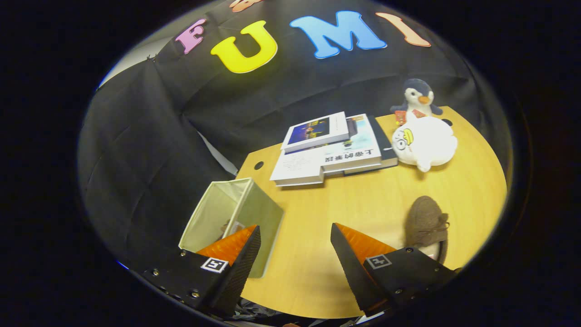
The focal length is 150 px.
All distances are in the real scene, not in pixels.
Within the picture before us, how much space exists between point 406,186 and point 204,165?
111.1 cm

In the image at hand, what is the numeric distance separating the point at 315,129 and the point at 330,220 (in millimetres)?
342

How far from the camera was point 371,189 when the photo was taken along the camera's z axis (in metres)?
0.33

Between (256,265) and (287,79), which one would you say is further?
(287,79)

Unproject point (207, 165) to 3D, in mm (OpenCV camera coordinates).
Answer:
(-624, -31, 941)

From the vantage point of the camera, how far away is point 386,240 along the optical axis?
226mm

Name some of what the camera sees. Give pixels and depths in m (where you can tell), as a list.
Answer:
- brown lace-up shoe [426, 222]
- wooden table [363, 200]: 0.324 m
- storage box [236, 213]: 0.251 m
- small penguin toy [418, 97]
- round white plush toy [424, 143]

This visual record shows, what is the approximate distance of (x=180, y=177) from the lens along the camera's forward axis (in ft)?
2.50

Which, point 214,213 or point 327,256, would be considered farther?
point 214,213

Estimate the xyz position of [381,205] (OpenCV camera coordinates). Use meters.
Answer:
(0.199, 0.094, 0.291)

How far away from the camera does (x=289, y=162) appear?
463 mm

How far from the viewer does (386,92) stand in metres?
0.48

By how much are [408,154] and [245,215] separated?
1.338 feet

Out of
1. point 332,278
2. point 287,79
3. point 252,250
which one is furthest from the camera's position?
point 287,79

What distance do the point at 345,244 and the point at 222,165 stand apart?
3.628 feet

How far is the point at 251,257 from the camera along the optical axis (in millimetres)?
102

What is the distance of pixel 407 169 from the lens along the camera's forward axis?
0.31 metres

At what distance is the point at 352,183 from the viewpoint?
0.38 metres
